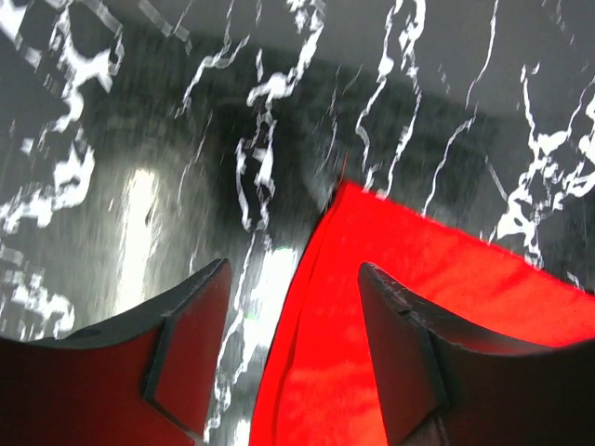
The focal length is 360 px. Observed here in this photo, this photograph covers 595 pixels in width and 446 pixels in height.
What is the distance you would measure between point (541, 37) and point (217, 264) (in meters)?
0.207

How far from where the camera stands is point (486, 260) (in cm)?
22.3

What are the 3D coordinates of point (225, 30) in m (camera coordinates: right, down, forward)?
(-0.034, -0.091, 0.167)

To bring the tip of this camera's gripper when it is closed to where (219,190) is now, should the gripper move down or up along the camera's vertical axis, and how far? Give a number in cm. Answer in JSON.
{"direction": "up", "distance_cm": 3.7}

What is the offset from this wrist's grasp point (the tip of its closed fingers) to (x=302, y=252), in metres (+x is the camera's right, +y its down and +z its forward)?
(0.004, -0.005, 0.053)

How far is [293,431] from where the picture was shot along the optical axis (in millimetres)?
231

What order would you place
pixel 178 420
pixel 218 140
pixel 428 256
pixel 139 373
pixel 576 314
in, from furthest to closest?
pixel 576 314
pixel 428 256
pixel 218 140
pixel 178 420
pixel 139 373

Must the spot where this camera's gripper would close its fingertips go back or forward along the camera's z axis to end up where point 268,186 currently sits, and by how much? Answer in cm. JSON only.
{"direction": "forward", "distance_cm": 4.0}

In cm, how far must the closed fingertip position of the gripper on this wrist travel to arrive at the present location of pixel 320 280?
6.0

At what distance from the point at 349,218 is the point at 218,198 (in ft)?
0.232

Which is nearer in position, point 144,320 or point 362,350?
point 144,320

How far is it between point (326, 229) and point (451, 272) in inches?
3.33

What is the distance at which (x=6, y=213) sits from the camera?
0.171 meters

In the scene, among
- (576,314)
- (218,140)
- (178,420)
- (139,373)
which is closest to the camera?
(139,373)

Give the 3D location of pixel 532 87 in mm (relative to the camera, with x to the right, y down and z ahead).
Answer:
(130, -77, 200)

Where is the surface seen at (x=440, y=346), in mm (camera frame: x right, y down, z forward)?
(28, 23, 71)

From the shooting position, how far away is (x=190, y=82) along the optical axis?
0.557 feet

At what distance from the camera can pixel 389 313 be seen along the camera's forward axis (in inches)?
4.15

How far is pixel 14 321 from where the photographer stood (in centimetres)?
18.5

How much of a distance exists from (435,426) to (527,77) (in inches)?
7.96

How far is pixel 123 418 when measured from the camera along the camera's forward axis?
0.216ft

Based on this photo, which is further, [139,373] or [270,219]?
[270,219]

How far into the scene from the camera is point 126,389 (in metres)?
0.063

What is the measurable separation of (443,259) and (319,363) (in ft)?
0.323

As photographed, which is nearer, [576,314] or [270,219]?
[270,219]

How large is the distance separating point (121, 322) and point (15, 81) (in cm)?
14.1

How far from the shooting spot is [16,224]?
17.3 centimetres
